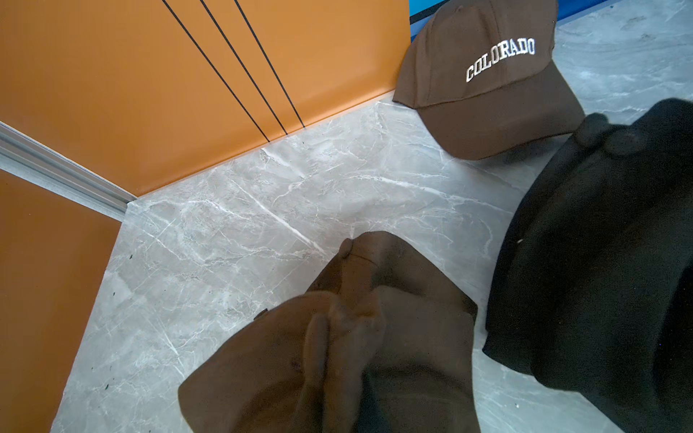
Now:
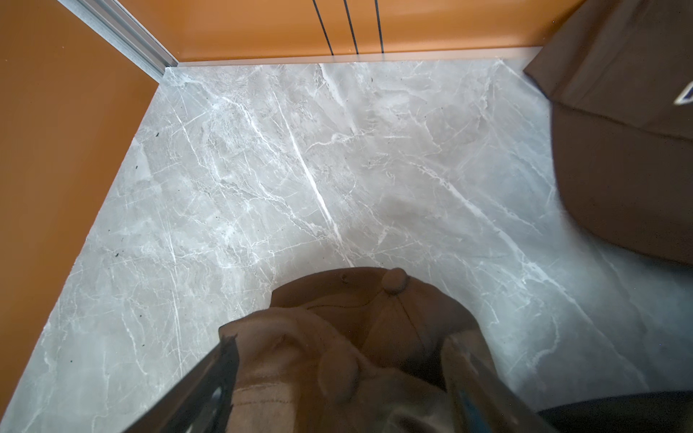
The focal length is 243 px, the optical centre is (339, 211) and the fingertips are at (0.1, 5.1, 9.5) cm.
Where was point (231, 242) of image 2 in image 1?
[229, 304]
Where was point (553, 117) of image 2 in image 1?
[420, 115]
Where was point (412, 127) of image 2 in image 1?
[341, 157]
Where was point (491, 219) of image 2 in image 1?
[416, 184]
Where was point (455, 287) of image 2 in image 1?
[415, 235]
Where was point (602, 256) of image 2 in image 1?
[485, 171]
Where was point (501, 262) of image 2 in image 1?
[435, 205]
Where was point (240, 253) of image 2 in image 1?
[241, 308]
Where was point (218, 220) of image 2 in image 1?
[212, 293]
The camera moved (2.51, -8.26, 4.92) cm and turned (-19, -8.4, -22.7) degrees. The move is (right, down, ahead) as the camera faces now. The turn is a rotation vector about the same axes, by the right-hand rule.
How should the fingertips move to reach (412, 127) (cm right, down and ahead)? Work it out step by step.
In image 1: (341, 157)
Lens distortion: small
Without the rotation = (341, 157) rotated by (19, 8.4, 22.7) degrees = (421, 76)
Disparity in y = 76 - 127 = -51 px
Pixels from centre = 76 - 211 = -135 px
Depth = (focal length * move down - pixels from centre * move ahead) / disparity = (243 * (-8.26) - (-135) * 4.92) / (-51) = (-2007.18 - (-664.2)) / (-51) = -1342.98 / (-51) = 26.3 cm
Right of the camera ~ 7.9 cm
Down from the camera ~ -8.5 cm
Offset = (right, down, depth) - fingertips = (7.9, -8.5, 26.3) - (0.1, 5.1, 9.5) = (7.8, -13.6, 16.8) cm
Would closing now pinch that exact spot? no
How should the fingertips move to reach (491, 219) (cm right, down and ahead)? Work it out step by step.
In image 1: (416, 184)
Lens distortion: small
Without the rotation = (416, 184) rotated by (19, 8.4, 22.7) degrees = (487, 139)
Disparity in y = 139 - 219 = -80 px
Pixels from centre = 139 - 211 = -72 px
Depth = (focal length * move down - pixels from centre * move ahead) / disparity = (243 * (-8.26) - (-72) * 4.92) / (-80) = (-2007.18 - (-354.24)) / (-80) = -1652.94 / (-80) = 20.7 cm
Right of the camera = (x - centre x) * depth / focal length = (491 - 339) * 20.7 / 243 = 12.9 cm
Down from the camera = (y - centre y) * depth / focal length = (219 - 211) * 20.7 / 243 = 0.7 cm
Offset = (right, down, depth) - fingertips = (12.9, 0.7, 20.7) - (0.1, 5.1, 9.5) = (12.8, -4.4, 11.2) cm
Would closing now pinch that exact spot? no
